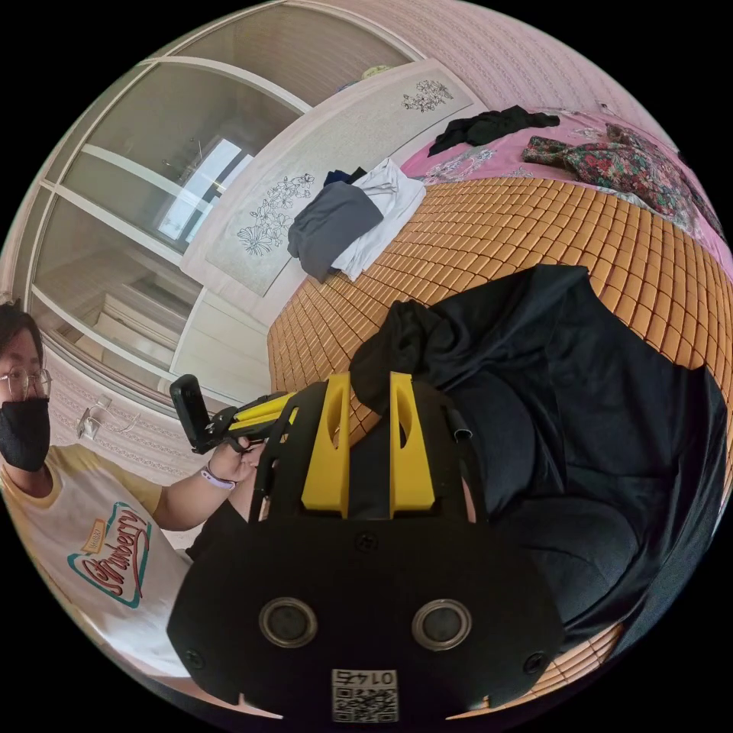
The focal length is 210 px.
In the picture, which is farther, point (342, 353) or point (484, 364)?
point (342, 353)

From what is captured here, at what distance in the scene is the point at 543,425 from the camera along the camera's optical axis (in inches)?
6.55

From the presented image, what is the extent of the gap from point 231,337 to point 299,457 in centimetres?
137.4

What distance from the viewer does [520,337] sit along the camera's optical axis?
0.211 m

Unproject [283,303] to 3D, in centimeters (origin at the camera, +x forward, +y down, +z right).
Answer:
(100.3, -34.8, -39.9)

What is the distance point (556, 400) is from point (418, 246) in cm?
43.6

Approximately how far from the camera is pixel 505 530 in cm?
13.8

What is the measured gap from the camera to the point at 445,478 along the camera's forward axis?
63 millimetres

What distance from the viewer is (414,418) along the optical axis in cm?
8.5

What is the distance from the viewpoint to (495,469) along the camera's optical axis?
0.546 ft

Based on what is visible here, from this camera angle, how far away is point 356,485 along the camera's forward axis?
0.936 ft

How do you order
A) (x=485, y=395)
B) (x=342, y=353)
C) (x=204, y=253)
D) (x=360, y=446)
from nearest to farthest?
(x=485, y=395) < (x=360, y=446) < (x=342, y=353) < (x=204, y=253)

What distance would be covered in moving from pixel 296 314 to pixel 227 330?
2.119 ft

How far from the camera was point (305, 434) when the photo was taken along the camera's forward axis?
0.262ft

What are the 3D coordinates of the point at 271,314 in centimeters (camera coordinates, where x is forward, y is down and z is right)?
(101.6, -29.5, -46.9)

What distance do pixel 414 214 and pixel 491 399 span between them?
1.978ft

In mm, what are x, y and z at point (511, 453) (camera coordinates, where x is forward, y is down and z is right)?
(167, 77, 141)

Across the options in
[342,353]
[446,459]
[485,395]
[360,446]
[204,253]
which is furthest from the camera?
[204,253]

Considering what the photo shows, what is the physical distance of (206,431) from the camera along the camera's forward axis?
0.778ft

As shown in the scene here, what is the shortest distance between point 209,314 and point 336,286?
0.896m

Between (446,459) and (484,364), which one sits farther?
(484,364)

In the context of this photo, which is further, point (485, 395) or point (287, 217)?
point (287, 217)
